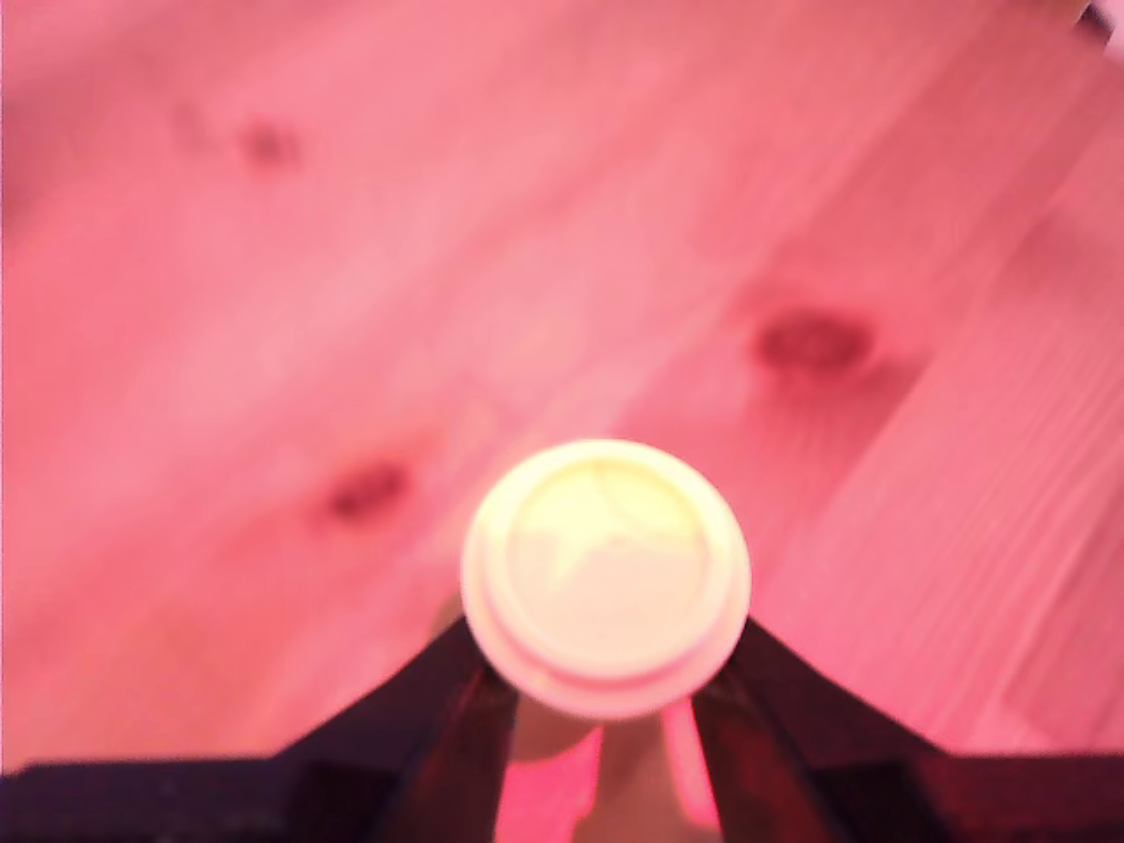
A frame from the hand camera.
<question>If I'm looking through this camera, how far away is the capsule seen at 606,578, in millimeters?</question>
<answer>94 mm</answer>
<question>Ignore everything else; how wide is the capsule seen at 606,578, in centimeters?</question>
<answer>3.5 cm</answer>
